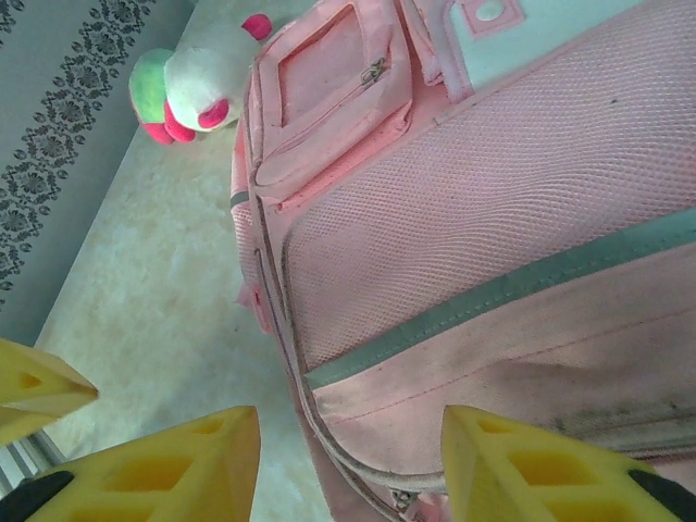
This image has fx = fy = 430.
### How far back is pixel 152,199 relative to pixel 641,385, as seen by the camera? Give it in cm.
41.6 centimeters

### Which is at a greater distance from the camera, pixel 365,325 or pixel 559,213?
Pixel 365,325

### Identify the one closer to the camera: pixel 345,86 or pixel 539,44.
Pixel 539,44

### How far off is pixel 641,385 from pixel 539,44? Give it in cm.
14.6 centimeters

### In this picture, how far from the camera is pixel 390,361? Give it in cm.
17.5 centimeters

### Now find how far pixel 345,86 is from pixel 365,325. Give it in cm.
14.0 centimeters

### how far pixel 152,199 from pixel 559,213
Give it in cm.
50.8 centimeters

